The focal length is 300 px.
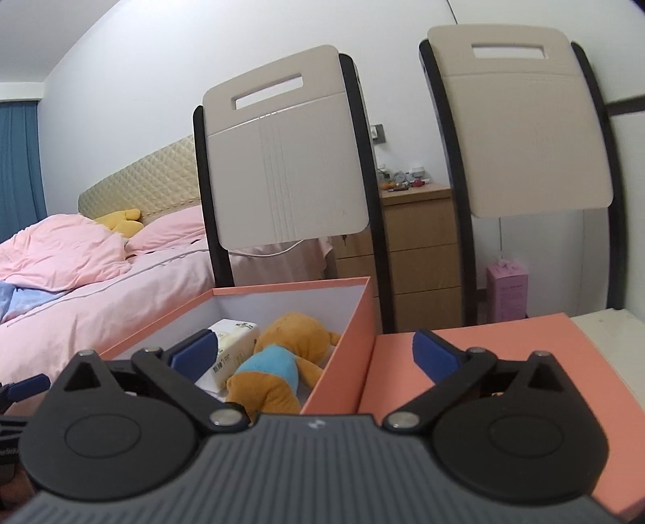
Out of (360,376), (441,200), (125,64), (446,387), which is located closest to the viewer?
(446,387)

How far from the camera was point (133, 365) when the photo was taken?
76mm

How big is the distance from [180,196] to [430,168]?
119.7 cm

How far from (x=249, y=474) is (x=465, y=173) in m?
0.456

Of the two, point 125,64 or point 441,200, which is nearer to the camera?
point 441,200

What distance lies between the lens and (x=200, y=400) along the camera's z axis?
2.45 inches

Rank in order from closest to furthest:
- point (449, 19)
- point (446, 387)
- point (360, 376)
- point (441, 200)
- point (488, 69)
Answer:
1. point (446, 387)
2. point (360, 376)
3. point (488, 69)
4. point (441, 200)
5. point (449, 19)

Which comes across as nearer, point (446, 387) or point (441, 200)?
point (446, 387)

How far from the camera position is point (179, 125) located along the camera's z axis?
1.417 metres

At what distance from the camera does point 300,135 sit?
0.471 m

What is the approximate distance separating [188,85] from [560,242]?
5.890 feet

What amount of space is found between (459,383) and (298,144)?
47.1 centimetres

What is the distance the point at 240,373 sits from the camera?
0.320m

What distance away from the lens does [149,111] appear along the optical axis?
145.2cm

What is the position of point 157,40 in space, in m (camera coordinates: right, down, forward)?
(-0.995, -1.402, 1.334)

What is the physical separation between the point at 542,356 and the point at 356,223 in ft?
1.331

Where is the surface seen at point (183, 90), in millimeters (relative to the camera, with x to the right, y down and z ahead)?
(-724, -941, 1366)

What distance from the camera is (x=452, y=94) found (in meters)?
0.375

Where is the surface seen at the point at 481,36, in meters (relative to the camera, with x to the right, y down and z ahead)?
(0.278, -0.372, 0.337)

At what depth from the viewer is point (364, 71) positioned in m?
1.132

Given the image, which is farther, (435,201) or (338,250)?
(338,250)

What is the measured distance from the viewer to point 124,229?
1348 mm

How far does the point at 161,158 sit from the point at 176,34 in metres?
0.834
